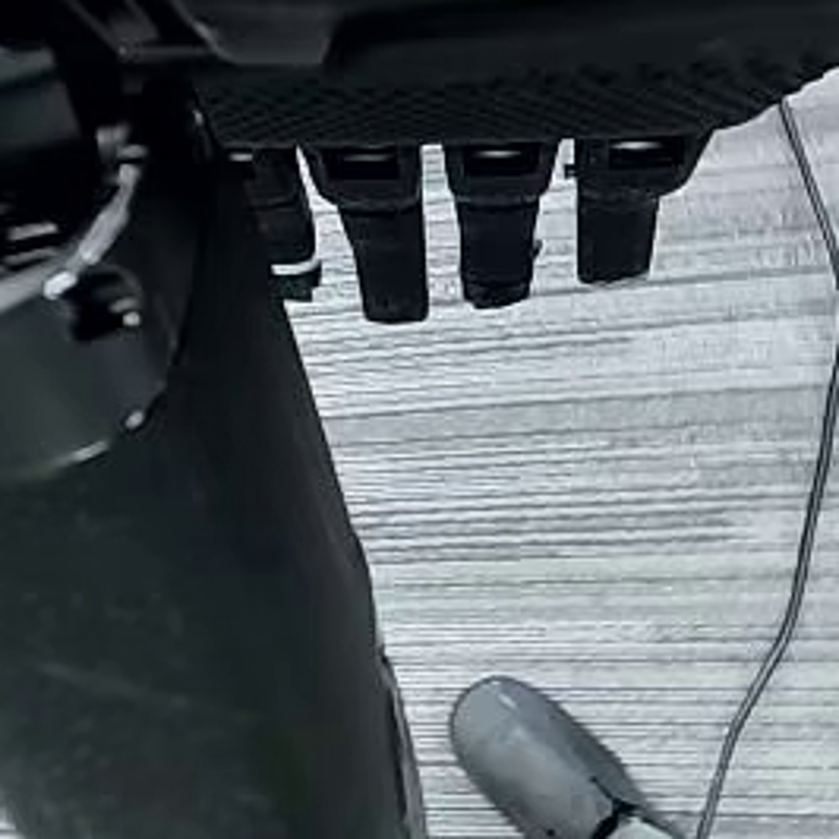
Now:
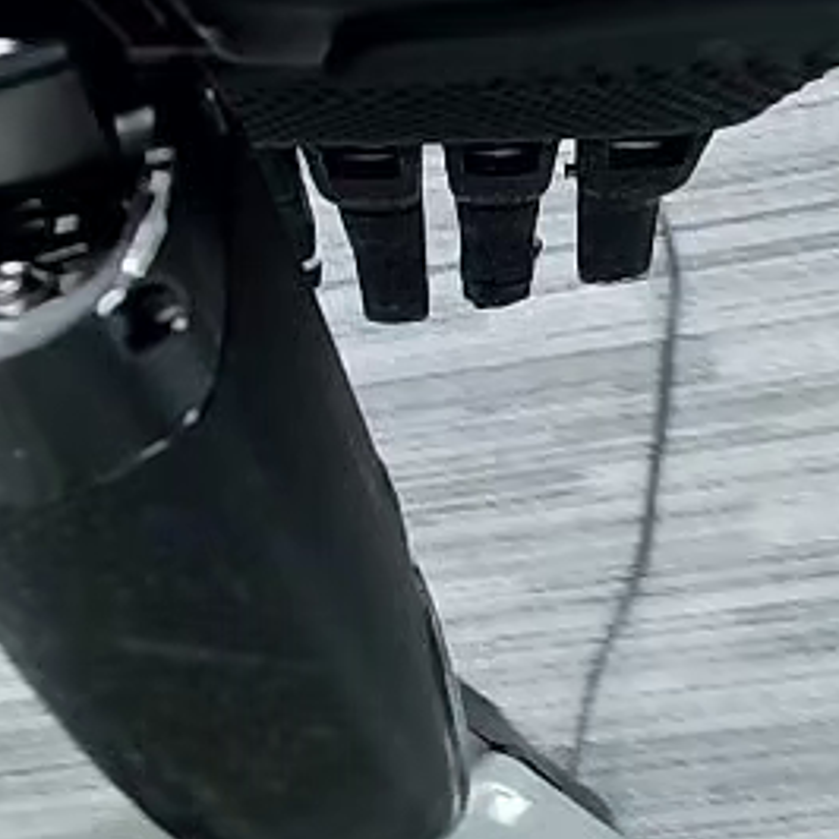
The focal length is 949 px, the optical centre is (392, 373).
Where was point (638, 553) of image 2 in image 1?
[788, 612]
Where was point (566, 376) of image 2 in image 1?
[717, 417]
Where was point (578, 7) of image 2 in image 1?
on the gripper
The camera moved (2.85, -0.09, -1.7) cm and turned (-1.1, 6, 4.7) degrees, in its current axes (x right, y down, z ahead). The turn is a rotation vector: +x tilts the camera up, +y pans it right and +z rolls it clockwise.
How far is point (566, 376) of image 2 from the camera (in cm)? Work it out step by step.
Same point in image 1: (717, 417)
Lens distortion: small
Corrected for the turn = (717, 417) rotated by (1.1, -6, -4.7) degrees = (611, 376)
Disparity in x = 611 - 566 = 45 px
Pixels from centre = 611 - 392 = 219 px
Depth = (focal length * move right - pixels from centre * move ahead) / disparity = (949 * 2.85 - 219 * (-1.7)) / 45 = (2704.65 - (-372.3)) / 45 = 3076.95 / 45 = 68.4 cm
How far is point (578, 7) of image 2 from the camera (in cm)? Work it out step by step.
Same point in image 1: it moves with the camera, so can't triangulate
Estimated depth: about 6.2 cm
